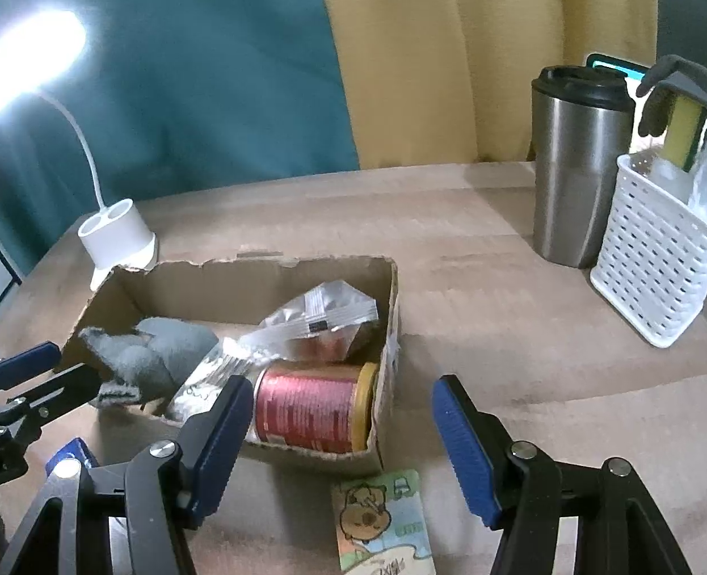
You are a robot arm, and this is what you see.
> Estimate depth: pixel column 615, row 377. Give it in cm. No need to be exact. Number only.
19
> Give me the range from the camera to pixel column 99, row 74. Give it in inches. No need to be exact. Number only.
14
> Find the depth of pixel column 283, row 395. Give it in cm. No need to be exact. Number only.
17
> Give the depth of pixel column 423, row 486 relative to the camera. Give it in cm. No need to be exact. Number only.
18
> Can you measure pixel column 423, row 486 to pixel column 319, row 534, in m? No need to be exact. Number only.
0.07
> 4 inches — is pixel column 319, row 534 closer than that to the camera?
No
